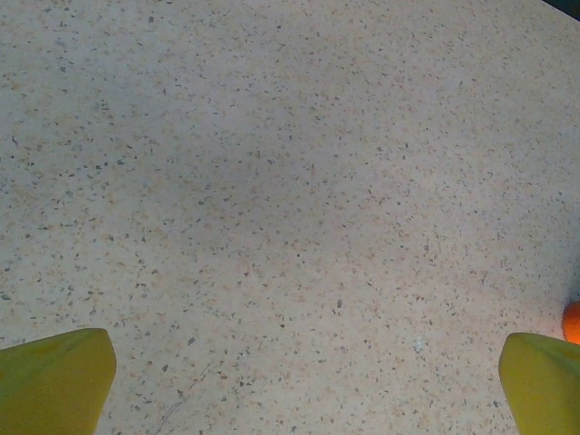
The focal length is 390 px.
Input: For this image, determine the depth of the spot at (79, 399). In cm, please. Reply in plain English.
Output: Relative to the camera, the spot at (79, 399) sits at a depth of 8 cm.
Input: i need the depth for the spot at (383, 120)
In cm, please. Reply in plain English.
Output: The spot at (383, 120) has a depth from the camera of 31 cm.
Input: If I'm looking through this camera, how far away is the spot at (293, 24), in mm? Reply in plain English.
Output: The spot at (293, 24) is at a depth of 310 mm.
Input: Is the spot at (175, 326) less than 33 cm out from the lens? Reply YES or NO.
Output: YES
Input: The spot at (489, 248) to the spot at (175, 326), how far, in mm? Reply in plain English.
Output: Measured in 3D, the distance from the spot at (489, 248) to the spot at (175, 326) is 245 mm.
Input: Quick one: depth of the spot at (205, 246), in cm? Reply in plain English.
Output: The spot at (205, 246) sits 24 cm from the camera.
